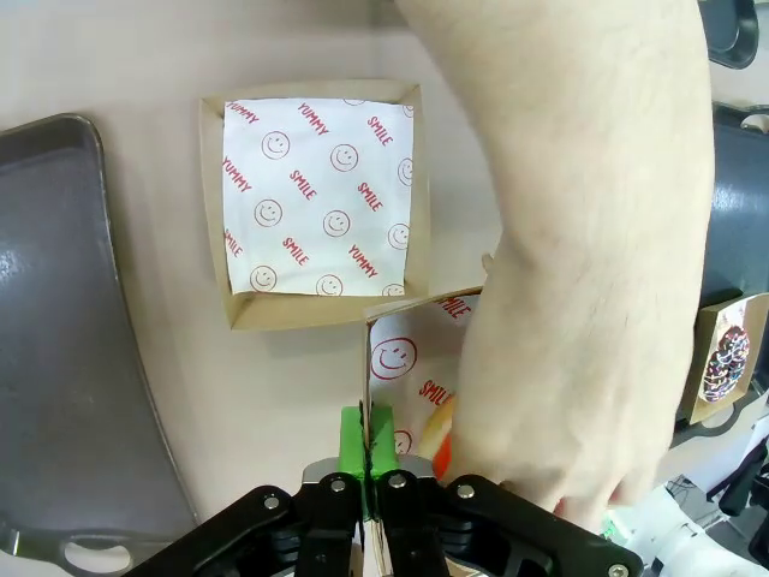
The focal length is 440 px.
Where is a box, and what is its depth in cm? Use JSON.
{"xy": [255, 309], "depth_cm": 27.9}
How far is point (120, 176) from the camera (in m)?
0.245
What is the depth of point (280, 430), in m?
0.326
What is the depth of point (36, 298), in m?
0.248
